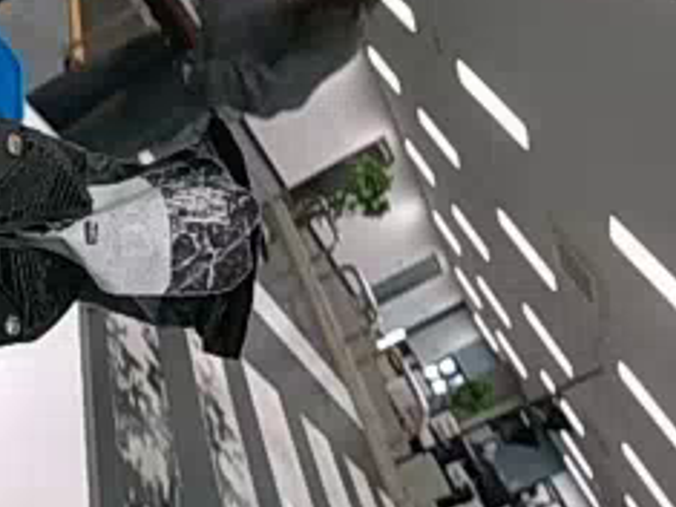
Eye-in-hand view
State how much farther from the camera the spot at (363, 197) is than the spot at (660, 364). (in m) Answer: 2.26 m.
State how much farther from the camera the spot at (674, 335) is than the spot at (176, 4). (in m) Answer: 3.14 m.
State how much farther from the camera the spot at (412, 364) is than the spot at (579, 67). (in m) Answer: 3.41 m.
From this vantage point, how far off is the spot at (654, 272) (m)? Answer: 4.21 m.
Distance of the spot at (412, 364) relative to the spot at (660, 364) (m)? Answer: 2.89 m.
